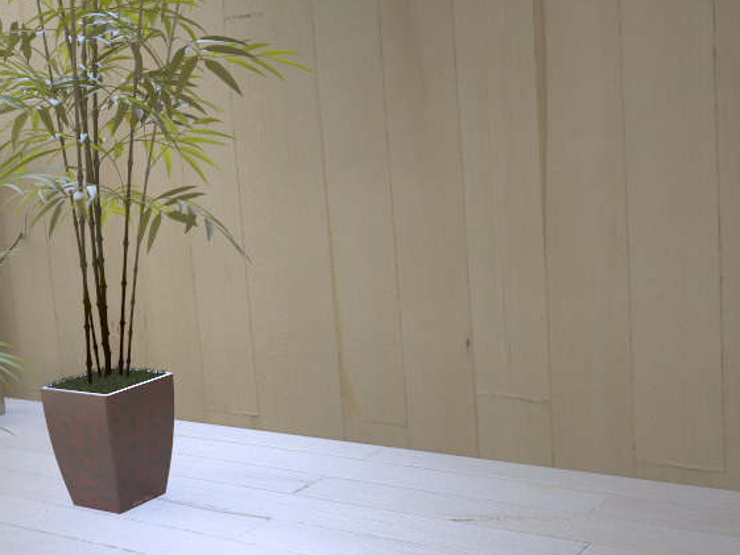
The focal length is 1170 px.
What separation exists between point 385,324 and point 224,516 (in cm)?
61

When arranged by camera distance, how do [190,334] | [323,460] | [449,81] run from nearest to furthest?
[449,81] → [323,460] → [190,334]

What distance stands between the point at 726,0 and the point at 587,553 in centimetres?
104

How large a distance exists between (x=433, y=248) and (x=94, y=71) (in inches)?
32.5

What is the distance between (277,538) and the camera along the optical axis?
7.31ft

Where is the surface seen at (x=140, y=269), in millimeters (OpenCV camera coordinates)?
(-618, -21, 3123)

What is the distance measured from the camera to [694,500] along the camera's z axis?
7.51ft

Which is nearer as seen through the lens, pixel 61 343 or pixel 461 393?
pixel 461 393

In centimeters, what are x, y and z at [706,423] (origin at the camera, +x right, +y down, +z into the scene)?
(67, 29, 234)

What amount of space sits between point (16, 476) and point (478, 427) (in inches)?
42.9

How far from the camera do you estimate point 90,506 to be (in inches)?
97.1

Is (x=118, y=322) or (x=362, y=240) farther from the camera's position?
(x=118, y=322)

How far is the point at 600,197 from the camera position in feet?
7.81

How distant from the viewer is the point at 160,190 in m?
3.04

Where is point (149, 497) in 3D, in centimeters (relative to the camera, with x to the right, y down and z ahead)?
(-47, 47, 249)

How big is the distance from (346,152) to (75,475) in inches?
37.1

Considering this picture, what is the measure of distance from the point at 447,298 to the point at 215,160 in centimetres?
72

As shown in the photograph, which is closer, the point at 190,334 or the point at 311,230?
the point at 311,230

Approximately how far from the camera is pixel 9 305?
344cm

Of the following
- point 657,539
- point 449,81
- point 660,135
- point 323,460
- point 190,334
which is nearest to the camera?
point 657,539

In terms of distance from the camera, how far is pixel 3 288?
3.45 metres

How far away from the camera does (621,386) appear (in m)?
2.42

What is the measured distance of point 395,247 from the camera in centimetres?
267
